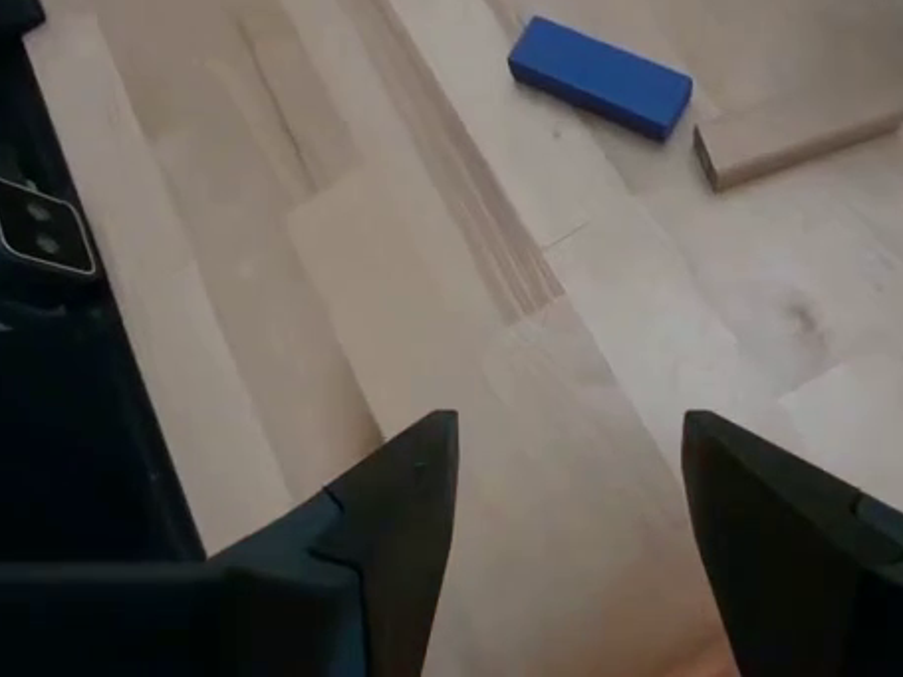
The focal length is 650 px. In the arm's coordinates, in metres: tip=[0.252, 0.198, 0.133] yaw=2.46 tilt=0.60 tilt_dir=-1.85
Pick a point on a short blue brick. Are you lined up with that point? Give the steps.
Short blue brick: at (570, 64)
Spot straight below the gripper: (633, 440)
Gap right in the picture ≈ -0.019 m
Gap up in the picture ≈ 0.154 m
Picture right, in the arm's axes = (cos(yaw), sin(yaw)) = (cos(2.46), sin(2.46)) = (-0.777, 0.630)
Picture up, in the arm's axes = (-sin(yaw), cos(yaw)) = (-0.630, -0.777)
Move = gap right · picture right + gap up · picture up = -0.019 · (-0.777, 0.630) + 0.154 · (-0.630, -0.777) = (-0.082, -0.132) m
Goal = tip + move = (0.252, 0.198) + (-0.082, -0.132) = (0.170, 0.066) m
Distance to move = √((-0.082)² + (-0.132)²) = 0.155 m
Lined up (within 0.02 m)? 0.155 ≥ 0.02, so no
